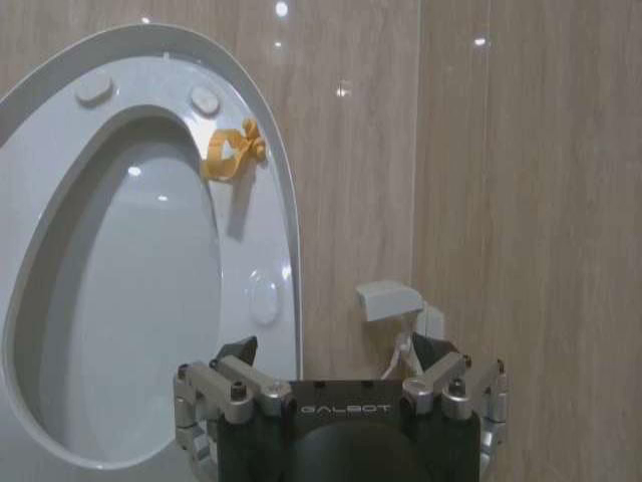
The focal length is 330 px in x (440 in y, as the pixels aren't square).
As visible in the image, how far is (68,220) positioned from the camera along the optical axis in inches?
14.98

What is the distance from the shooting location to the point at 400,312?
622 millimetres

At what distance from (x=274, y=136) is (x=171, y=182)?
0.476ft

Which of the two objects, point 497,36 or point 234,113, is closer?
point 234,113

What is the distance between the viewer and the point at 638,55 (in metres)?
0.306

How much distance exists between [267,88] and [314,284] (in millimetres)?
309

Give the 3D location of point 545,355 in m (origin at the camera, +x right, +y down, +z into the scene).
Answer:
(0.275, 0.098, 0.394)

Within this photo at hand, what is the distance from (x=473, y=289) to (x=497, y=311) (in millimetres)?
61

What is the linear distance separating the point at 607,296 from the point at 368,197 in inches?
16.09

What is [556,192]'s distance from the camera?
38.9 cm

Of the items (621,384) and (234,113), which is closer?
(621,384)

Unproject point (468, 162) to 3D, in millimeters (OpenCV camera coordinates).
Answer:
(264, -119, 580)

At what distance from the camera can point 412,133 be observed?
0.688 m

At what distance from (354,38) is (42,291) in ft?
2.046

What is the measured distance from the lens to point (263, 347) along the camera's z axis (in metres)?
0.345

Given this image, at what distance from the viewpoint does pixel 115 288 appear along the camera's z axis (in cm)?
39.4

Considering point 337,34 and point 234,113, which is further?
point 337,34

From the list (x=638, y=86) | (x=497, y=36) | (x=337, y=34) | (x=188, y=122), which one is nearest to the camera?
(x=638, y=86)

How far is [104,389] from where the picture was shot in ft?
1.220

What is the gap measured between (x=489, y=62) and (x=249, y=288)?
47.9 cm

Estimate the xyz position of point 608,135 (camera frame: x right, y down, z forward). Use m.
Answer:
(0.295, -0.089, 0.329)

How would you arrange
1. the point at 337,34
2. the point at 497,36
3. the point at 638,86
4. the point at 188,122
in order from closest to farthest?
1. the point at 638,86
2. the point at 188,122
3. the point at 497,36
4. the point at 337,34

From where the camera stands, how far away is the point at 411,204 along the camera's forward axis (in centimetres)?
67.6
